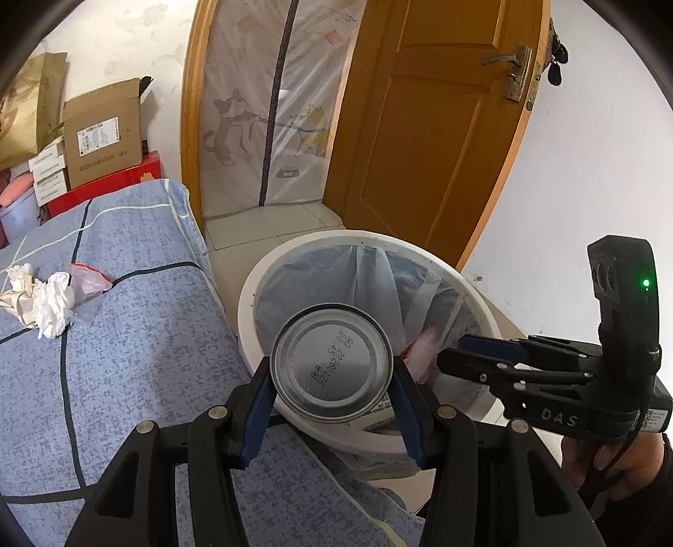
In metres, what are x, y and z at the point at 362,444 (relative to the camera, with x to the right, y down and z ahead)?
(0.016, 0.086, 0.130)

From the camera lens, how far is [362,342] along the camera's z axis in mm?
105

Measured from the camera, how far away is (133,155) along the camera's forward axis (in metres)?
0.48

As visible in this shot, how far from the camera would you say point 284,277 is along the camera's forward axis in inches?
10.03

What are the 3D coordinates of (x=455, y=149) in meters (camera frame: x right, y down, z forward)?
(0.352, -0.419, 0.600)

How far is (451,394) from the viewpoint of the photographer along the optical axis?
0.22 m

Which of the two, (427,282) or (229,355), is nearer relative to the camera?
(229,355)

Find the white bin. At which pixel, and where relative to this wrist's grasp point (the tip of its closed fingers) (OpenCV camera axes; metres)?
[253, 295], offset (-0.064, -0.034, 0.068)

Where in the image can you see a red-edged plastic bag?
(91, 282)

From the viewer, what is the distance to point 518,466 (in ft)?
0.14

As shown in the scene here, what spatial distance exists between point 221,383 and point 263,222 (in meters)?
1.24

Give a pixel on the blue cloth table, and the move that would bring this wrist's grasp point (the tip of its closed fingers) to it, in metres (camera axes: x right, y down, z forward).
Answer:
(126, 358), offset (-0.141, 0.009, 0.001)

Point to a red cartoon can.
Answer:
[332, 364]

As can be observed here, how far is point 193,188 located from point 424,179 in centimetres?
82.3

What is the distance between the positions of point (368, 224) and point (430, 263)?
2.946 ft

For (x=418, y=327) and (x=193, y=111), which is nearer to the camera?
(x=418, y=327)

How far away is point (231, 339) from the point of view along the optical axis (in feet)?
0.57

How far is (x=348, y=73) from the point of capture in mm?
986

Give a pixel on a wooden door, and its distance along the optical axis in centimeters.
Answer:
[421,126], 70.8 centimeters

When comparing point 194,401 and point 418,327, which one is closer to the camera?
point 194,401

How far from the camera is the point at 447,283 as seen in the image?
0.918 ft

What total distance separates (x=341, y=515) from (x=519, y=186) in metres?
1.10
